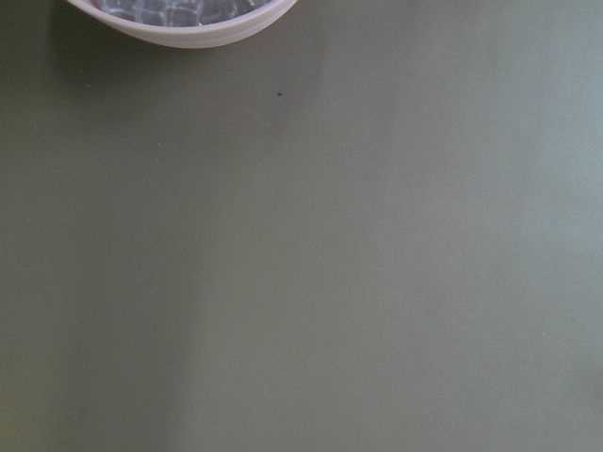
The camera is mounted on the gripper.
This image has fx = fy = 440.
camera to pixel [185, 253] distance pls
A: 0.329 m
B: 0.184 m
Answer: A
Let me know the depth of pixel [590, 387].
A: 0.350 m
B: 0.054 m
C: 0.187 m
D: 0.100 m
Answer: A
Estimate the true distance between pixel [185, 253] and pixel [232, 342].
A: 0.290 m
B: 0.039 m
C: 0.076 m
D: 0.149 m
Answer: C
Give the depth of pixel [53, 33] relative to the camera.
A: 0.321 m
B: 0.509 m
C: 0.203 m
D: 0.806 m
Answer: A
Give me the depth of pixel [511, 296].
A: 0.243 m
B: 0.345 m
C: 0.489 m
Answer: B
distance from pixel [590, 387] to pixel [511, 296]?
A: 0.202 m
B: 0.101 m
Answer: B
